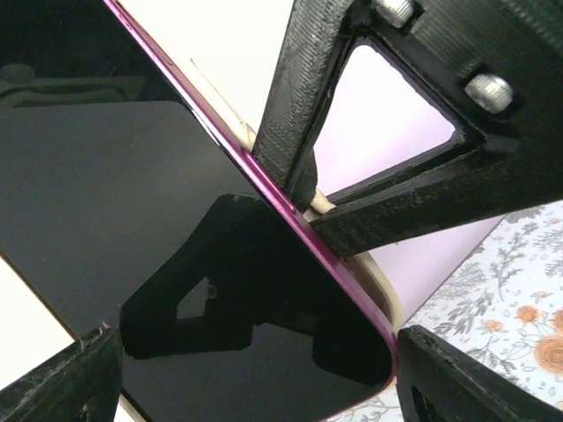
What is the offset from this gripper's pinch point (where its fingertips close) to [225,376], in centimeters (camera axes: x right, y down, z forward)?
(-0.8, 0.8, 0.1)

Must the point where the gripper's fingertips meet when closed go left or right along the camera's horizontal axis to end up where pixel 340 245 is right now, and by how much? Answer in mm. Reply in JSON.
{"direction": "right", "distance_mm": 19}

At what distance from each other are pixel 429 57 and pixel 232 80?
1.216 feet

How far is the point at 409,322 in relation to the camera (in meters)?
0.529

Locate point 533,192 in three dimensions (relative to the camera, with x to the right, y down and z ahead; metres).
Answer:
(0.042, -0.003, 0.067)

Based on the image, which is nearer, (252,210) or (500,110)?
(500,110)

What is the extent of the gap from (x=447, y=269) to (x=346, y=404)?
0.507 meters

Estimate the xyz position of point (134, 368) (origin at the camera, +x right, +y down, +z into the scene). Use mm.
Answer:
(-40, 42, 99)

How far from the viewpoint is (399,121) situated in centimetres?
47.1

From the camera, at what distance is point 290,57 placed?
71 mm

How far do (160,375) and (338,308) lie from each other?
51mm

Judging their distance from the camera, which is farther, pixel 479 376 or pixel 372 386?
pixel 372 386

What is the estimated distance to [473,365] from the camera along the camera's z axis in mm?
72

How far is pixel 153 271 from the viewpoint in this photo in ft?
0.302

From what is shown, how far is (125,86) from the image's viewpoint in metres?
0.081

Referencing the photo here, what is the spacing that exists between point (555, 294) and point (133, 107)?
19.93 inches

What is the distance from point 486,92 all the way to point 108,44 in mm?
74

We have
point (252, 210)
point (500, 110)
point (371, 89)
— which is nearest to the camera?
point (500, 110)

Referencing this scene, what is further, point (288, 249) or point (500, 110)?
point (288, 249)

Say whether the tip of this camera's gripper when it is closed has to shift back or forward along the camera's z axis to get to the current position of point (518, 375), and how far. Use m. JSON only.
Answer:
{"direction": "forward", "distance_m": 0.309}

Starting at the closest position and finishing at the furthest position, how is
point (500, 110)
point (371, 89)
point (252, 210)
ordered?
point (500, 110) < point (252, 210) < point (371, 89)

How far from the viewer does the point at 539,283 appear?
464 mm

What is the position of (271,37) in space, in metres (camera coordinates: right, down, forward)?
(-0.012, -0.187, 0.409)

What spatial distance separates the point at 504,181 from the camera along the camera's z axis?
6.7cm

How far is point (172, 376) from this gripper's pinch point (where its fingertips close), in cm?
2.5

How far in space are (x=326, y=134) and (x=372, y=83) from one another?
81 millimetres

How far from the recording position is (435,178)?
2.96 inches
